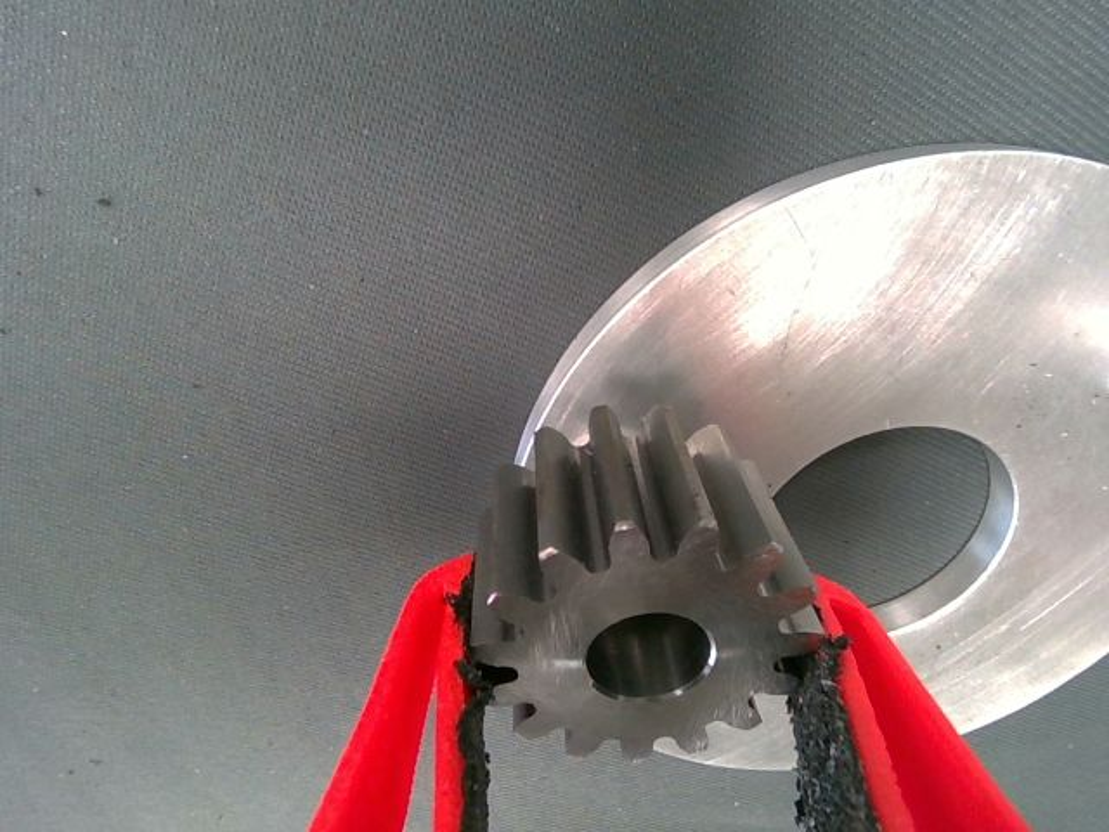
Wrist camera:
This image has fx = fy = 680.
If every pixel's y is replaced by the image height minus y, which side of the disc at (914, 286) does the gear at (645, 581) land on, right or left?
left
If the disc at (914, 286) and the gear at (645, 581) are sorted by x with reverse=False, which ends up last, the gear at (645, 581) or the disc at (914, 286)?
the disc
